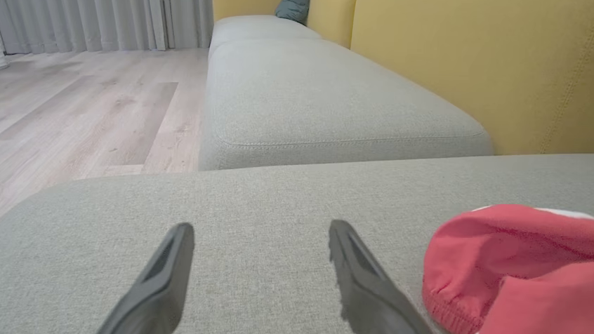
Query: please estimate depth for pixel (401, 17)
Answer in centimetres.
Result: 117.2 cm.
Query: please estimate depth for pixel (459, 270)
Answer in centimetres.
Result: 22.2 cm.
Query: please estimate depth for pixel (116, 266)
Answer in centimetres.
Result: 26.4 cm.
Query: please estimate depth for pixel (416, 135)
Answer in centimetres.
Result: 66.9 cm.
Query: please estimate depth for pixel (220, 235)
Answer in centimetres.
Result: 30.3 cm.
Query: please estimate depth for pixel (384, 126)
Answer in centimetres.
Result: 67.1 cm.
